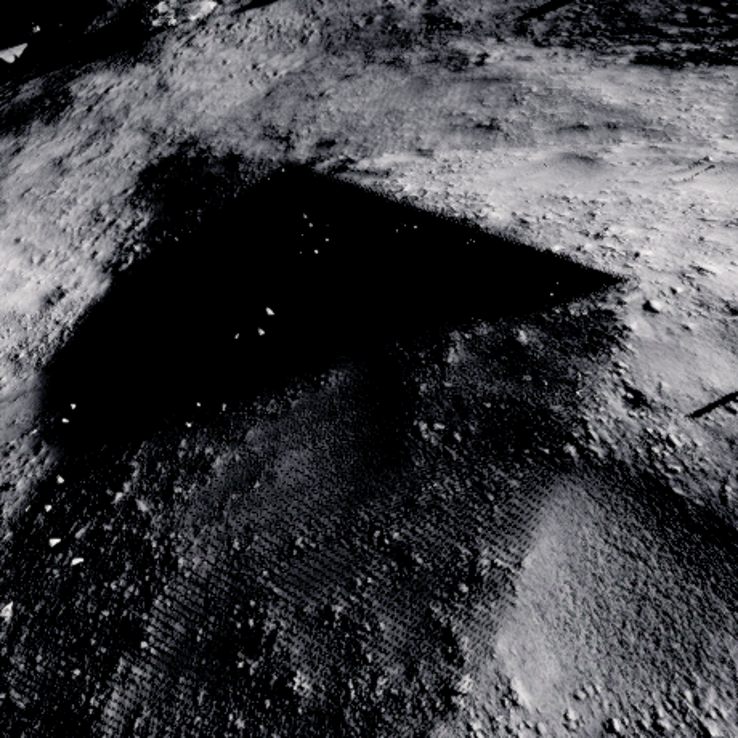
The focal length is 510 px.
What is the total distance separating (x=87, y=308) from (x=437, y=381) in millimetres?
6122

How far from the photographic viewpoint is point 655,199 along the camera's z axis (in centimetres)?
413

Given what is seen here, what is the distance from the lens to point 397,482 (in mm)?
2508

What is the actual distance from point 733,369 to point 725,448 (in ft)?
1.55

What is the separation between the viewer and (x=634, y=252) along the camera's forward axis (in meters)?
3.32

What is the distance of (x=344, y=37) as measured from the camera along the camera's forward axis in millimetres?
14289

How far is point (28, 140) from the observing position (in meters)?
12.6

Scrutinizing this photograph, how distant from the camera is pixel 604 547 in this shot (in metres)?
1.91

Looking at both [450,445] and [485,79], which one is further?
[485,79]

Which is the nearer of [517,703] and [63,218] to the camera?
[517,703]

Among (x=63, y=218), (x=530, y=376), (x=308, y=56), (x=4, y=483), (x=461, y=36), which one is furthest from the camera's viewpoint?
(x=308, y=56)

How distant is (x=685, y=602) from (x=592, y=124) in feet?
21.4

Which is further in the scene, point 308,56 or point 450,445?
point 308,56

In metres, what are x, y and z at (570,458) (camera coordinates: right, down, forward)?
(0.83, 0.36, 2.22)

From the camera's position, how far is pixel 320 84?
11726mm

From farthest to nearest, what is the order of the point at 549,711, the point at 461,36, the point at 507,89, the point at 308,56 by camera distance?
the point at 308,56 → the point at 461,36 → the point at 507,89 → the point at 549,711

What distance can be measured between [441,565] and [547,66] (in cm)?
952

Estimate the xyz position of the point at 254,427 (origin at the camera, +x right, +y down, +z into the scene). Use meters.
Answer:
(-0.78, 0.38, 3.44)

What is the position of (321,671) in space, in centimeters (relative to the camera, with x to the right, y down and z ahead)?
(-18, 109, 191)

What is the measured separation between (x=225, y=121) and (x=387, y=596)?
11.9 m

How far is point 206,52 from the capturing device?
15525mm

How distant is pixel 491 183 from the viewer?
528 cm

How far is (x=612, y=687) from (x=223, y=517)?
6.36 feet
